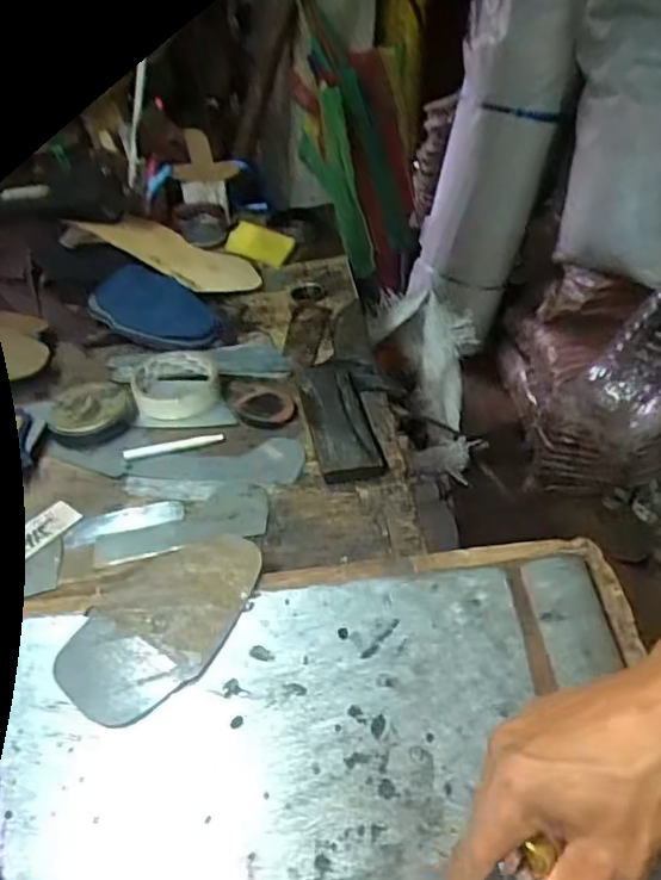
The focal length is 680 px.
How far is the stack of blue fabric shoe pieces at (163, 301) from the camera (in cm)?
80.7
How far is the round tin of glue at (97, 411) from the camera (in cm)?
63.9
